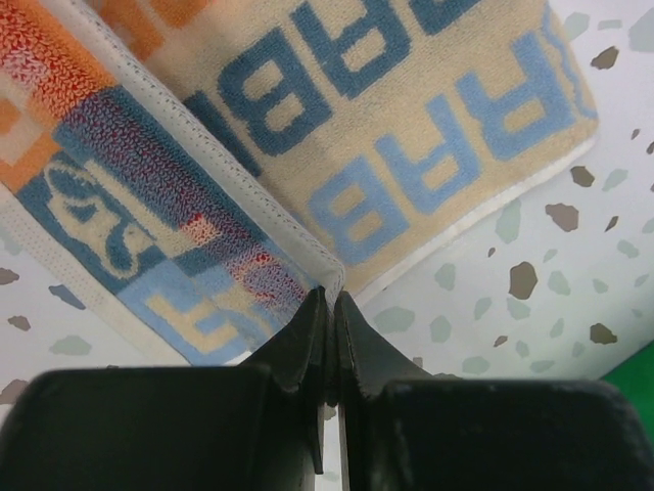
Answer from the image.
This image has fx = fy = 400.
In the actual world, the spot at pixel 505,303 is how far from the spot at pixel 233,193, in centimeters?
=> 15.5
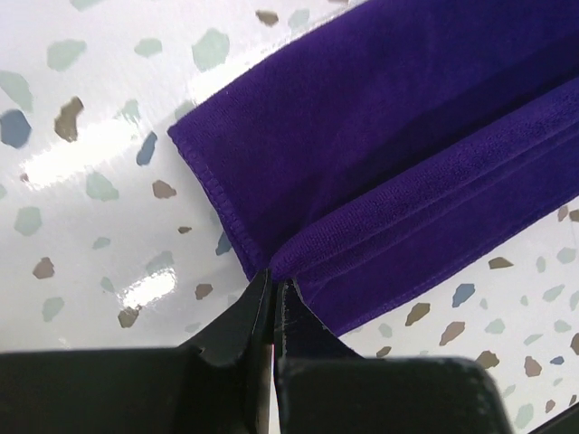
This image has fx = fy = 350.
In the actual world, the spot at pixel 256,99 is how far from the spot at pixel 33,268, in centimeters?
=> 13.1
